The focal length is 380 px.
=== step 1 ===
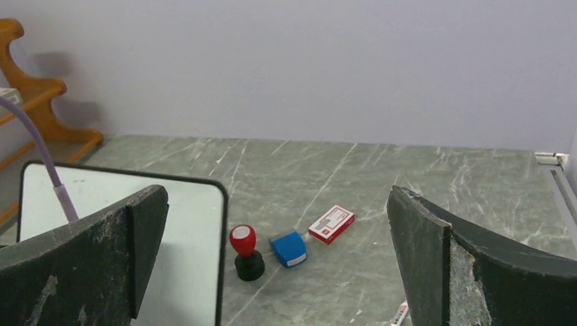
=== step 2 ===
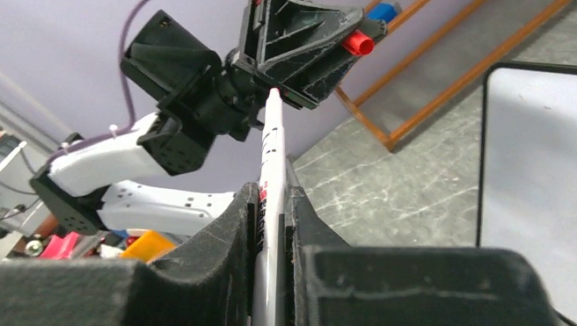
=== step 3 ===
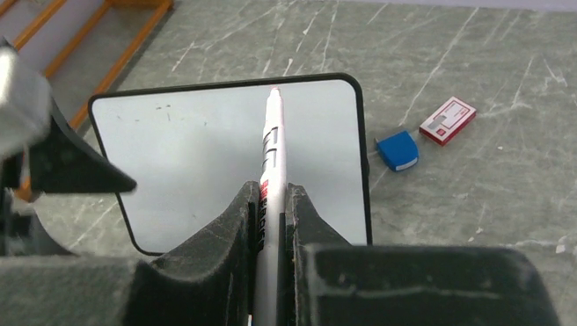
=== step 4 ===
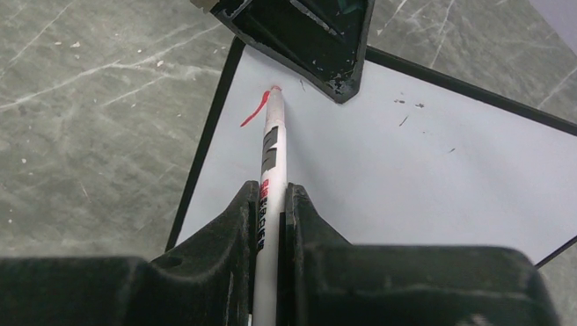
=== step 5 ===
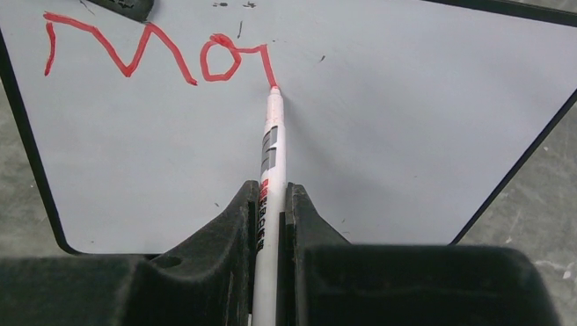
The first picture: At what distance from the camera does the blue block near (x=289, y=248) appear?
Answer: Measured from the camera, the blue block near (x=289, y=248) is 552 mm away.
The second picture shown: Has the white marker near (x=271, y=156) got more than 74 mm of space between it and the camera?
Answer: Yep
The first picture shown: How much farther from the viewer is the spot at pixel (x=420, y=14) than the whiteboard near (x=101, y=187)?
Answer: The distance from the camera to the spot at pixel (x=420, y=14) exceeds that to the whiteboard near (x=101, y=187) by 184 mm.
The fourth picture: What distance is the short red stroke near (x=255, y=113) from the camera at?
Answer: The estimated depth of the short red stroke near (x=255, y=113) from the camera is 199 mm.
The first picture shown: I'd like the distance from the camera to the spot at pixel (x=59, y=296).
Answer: The depth of the spot at pixel (x=59, y=296) is 83 mm.
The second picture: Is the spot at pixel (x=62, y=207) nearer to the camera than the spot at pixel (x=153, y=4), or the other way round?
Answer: Of the spot at pixel (x=153, y=4) and the spot at pixel (x=62, y=207), nearest the camera position is the spot at pixel (x=62, y=207).
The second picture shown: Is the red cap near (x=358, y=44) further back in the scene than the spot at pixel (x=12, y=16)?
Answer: Nope
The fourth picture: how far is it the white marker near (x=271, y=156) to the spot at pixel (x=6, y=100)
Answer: The distance of the white marker near (x=271, y=156) from the spot at pixel (x=6, y=100) is about 253 mm.
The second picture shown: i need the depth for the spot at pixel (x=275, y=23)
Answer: The spot at pixel (x=275, y=23) sits 293 mm from the camera.
